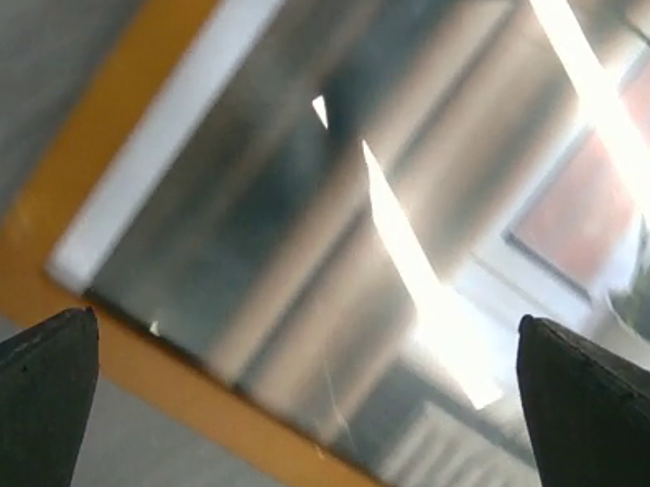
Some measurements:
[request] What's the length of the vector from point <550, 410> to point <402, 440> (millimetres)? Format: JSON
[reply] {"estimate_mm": 168}
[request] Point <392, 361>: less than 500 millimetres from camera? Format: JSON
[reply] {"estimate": true}
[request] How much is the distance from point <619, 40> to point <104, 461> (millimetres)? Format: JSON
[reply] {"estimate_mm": 250}
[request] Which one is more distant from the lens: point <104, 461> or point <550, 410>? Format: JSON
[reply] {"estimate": "point <104, 461>"}
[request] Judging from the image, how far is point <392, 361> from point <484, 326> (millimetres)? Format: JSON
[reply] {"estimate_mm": 38}
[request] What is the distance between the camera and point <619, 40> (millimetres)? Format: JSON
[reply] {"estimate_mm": 251}
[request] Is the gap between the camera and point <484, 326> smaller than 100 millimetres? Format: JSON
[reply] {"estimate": false}
